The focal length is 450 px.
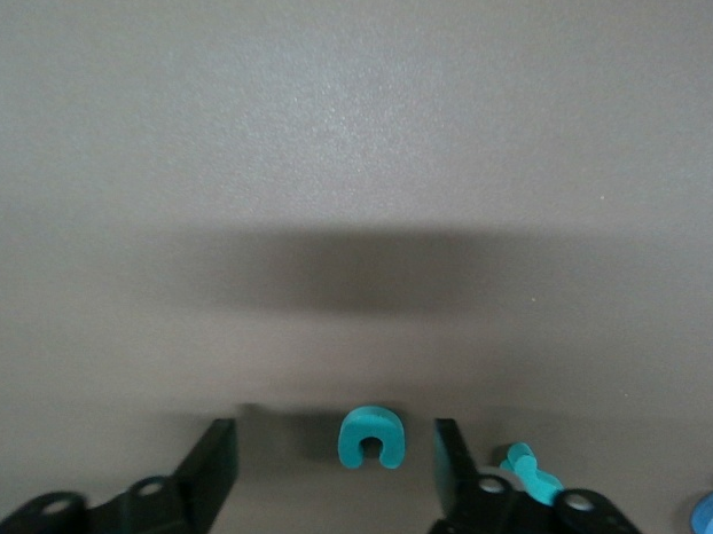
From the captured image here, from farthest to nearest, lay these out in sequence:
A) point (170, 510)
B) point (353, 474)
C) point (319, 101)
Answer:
point (353, 474) > point (319, 101) > point (170, 510)

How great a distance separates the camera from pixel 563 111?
0.486ft

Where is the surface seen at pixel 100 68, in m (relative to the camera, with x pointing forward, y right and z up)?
(0.150, -0.087, 0.067)

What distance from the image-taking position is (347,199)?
0.508ft

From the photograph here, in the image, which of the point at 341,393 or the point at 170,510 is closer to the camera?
the point at 170,510

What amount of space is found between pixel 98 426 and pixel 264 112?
0.134 m

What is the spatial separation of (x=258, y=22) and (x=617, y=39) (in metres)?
0.118

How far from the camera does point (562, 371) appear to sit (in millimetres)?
162

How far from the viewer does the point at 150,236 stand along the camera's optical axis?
15.9 cm

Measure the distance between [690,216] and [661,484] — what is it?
0.103 metres

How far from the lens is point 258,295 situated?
16.1 centimetres

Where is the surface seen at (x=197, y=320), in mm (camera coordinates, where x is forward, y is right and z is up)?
(163, -58, -20)

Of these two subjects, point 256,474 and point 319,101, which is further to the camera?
point 256,474

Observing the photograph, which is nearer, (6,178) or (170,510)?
(170,510)

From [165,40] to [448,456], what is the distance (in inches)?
6.30

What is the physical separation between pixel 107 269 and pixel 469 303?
13.1cm

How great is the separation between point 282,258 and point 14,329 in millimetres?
105

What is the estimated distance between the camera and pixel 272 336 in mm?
163

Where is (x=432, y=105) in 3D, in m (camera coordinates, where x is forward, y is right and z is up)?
(0.149, 0.026, 0.054)

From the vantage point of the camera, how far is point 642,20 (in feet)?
0.468

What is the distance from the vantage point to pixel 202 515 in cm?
12.4

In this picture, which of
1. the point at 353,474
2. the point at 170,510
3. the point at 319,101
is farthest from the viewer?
the point at 353,474

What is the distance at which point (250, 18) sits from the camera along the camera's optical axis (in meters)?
0.146
